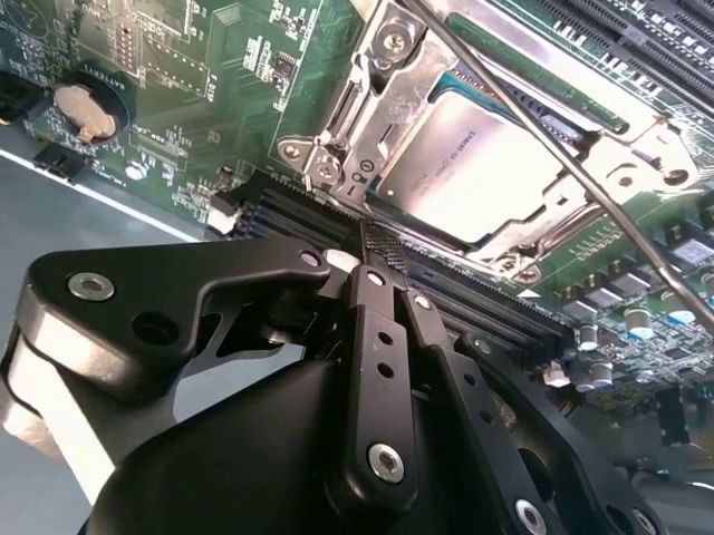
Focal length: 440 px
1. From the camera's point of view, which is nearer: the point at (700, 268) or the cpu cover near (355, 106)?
The cpu cover near (355, 106)
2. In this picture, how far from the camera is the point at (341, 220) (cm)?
Approximately 16.1cm
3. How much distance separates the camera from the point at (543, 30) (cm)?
Approximately 9.6cm
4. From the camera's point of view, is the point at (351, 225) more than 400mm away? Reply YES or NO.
NO
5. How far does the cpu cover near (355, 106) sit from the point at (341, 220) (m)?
Approximately 0.052m
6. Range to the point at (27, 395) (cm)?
Approximately 7.1cm
